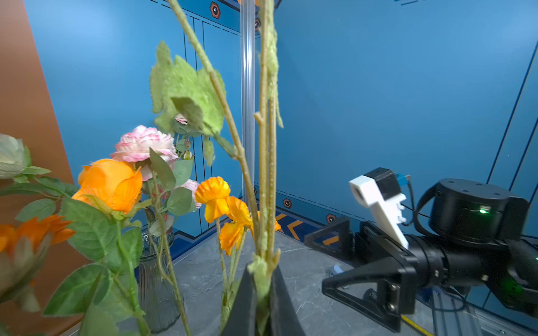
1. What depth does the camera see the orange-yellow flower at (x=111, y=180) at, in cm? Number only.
19.5
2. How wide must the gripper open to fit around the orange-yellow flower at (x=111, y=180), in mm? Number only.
44
